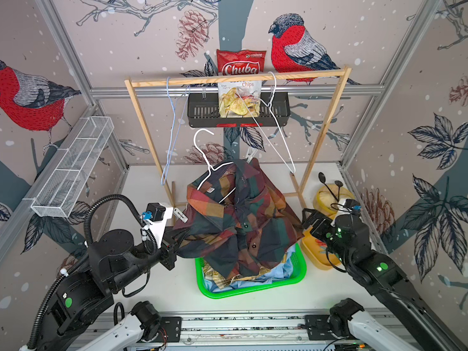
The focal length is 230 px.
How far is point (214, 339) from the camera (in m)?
0.738
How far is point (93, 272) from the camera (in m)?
0.437
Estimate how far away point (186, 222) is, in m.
0.558
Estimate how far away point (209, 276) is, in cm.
78.3
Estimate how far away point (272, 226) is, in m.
0.739
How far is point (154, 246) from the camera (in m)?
0.458
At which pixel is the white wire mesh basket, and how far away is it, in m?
(64, 177), 0.763 m
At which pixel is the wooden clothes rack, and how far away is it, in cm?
(166, 183), 94.3 cm
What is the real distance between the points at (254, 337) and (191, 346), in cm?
20.1
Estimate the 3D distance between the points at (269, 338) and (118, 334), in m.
0.453
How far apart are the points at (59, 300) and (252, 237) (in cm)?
54.1
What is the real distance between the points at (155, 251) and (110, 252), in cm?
9.5
